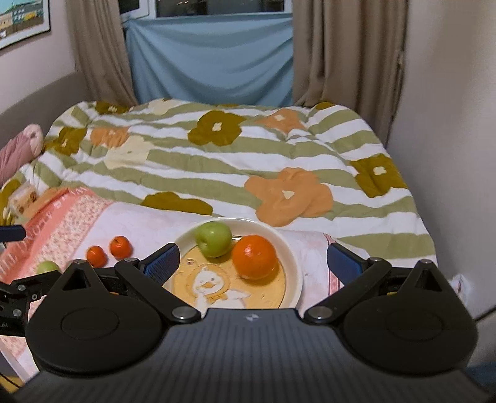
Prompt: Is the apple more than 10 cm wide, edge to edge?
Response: no

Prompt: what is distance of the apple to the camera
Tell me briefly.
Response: Roughly 31.8 cm from the viewpoint.

